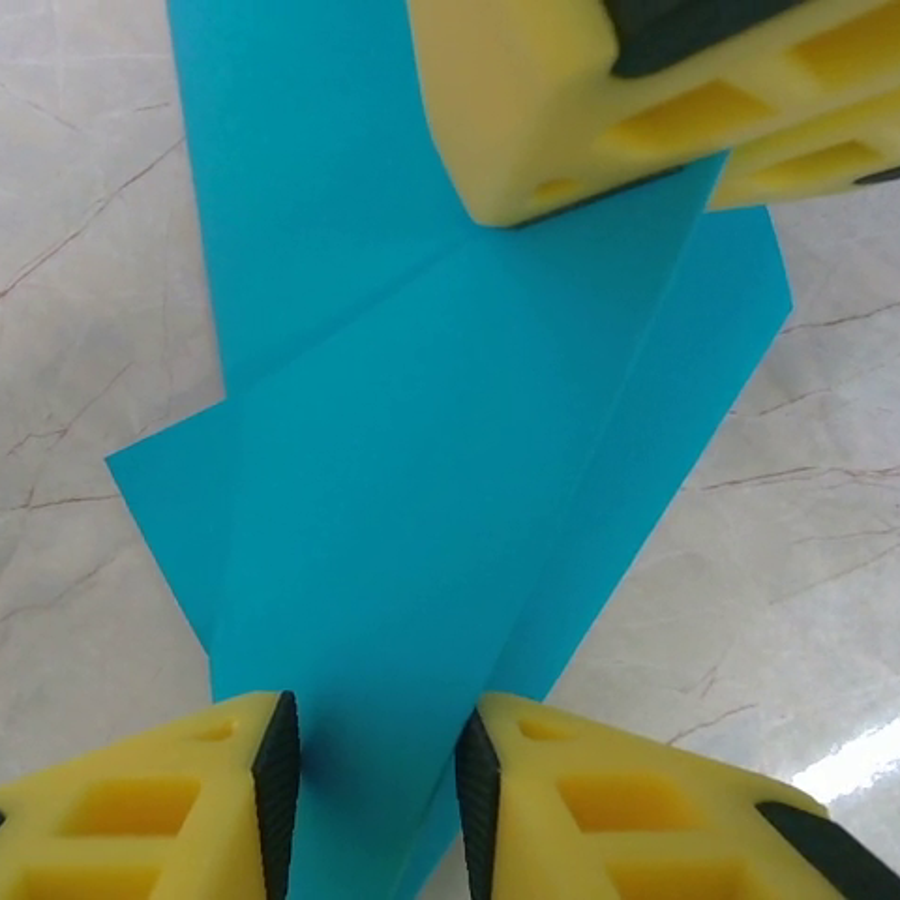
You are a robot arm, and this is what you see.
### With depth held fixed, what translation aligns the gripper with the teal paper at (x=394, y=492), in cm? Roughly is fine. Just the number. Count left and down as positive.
0, -2

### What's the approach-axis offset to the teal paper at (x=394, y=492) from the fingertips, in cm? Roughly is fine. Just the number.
2

